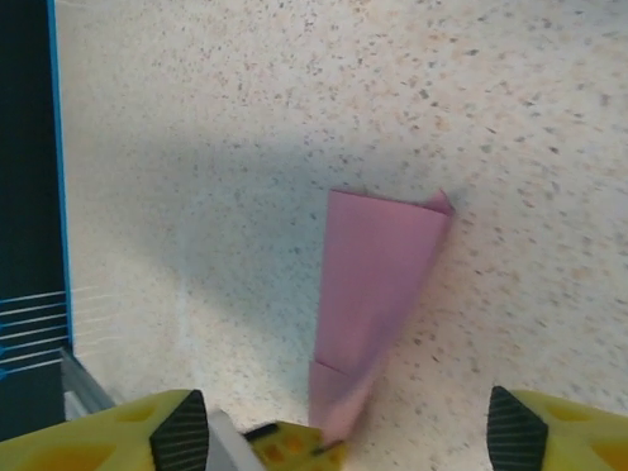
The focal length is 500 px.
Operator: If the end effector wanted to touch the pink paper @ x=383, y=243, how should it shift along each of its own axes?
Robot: Right: 1.9 cm, down: 4.2 cm, forward: 14.9 cm
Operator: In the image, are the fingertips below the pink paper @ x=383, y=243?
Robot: Yes
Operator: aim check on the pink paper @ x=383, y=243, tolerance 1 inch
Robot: No
